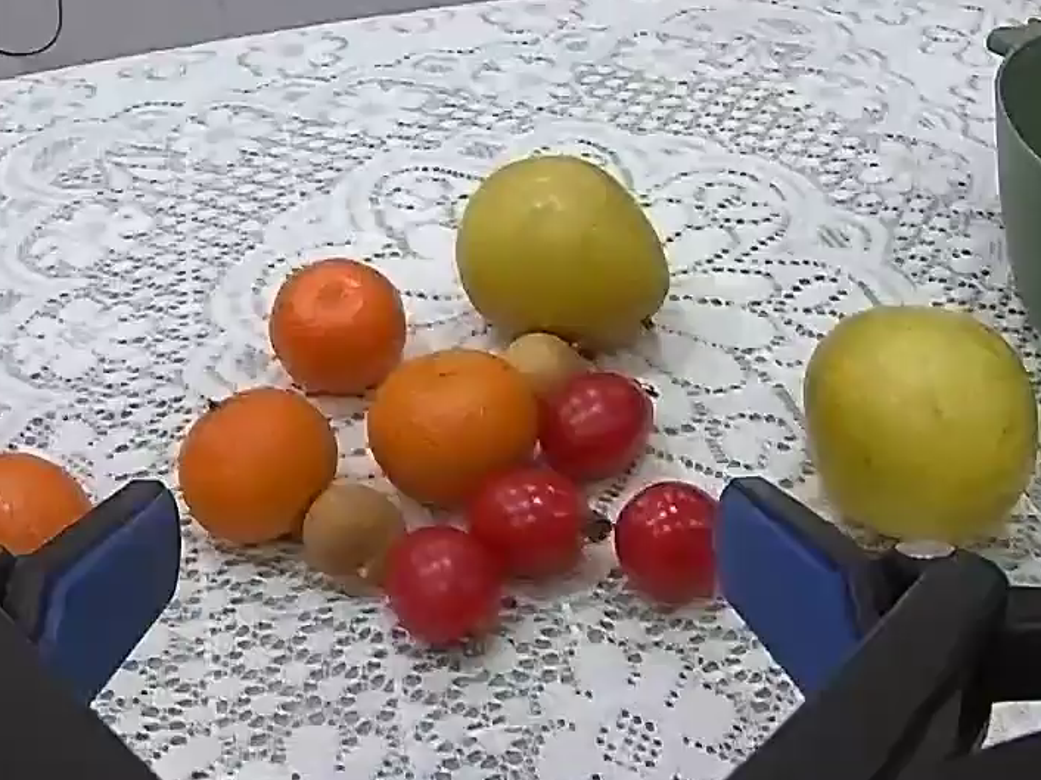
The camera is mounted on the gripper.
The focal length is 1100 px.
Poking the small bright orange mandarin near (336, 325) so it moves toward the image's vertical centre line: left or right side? left
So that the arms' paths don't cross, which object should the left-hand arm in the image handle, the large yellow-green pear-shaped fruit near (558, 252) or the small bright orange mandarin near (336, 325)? the small bright orange mandarin
